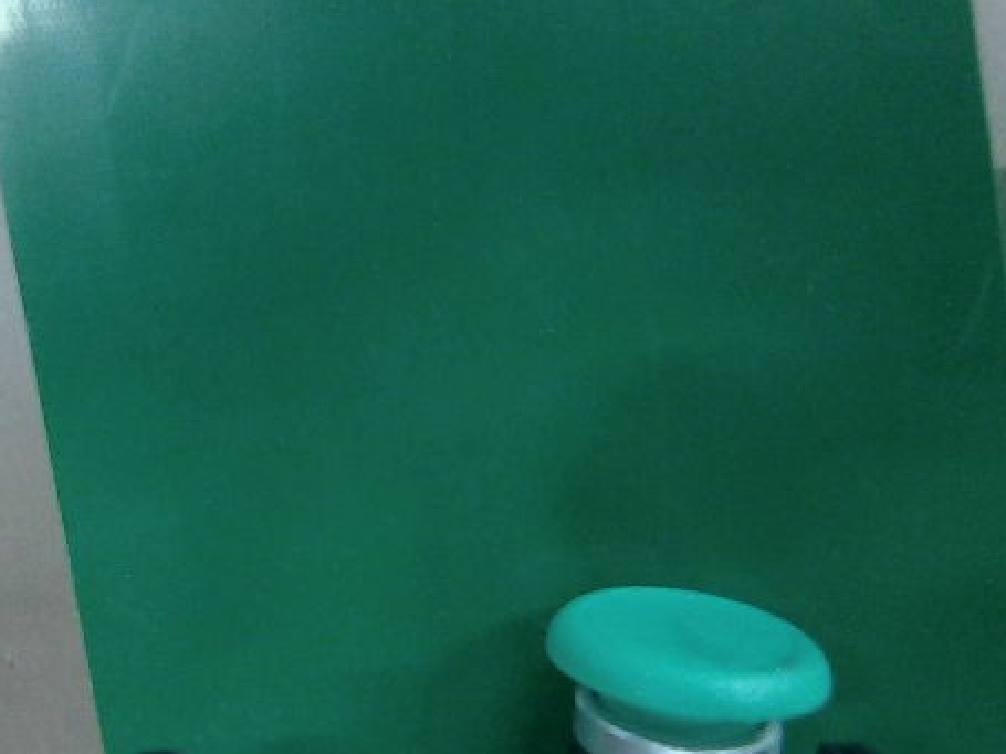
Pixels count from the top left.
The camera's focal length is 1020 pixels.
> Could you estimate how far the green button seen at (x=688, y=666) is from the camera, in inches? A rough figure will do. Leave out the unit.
5
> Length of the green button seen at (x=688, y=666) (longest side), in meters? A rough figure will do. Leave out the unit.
0.04
